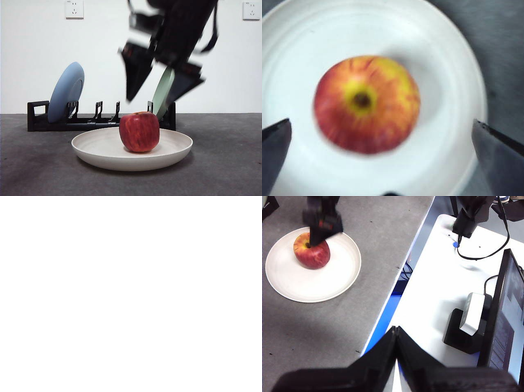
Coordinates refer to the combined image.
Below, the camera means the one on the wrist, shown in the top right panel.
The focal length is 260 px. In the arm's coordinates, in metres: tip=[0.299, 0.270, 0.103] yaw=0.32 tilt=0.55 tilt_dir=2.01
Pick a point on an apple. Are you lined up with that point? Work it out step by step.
Apple: at (366, 104)
Where the gripper would land: (389, 125)
Offset right in the picture ≈ -0.013 m
Offset up in the picture ≈ 0.012 m
Picture right, in the arm's axes = (cos(yaw), sin(yaw)) = (cos(0.32), sin(0.32)) = (0.949, 0.315)
Picture up, in the arm's axes = (-sin(yaw), cos(yaw)) = (-0.315, 0.949)
Move = offset right × picture right + offset up × picture up = -0.013 × (0.949, 0.315) + 0.012 × (-0.315, 0.949) = (-0.016, 0.007) m
New position = tip + move = (0.299, 0.270) + (-0.016, 0.007) = (0.283, 0.277) m
Distance to move = √((-0.016)² + 0.007²) = 0.017 m
Lined up (within 0.02 m)? 0.017 < 0.02, so yes
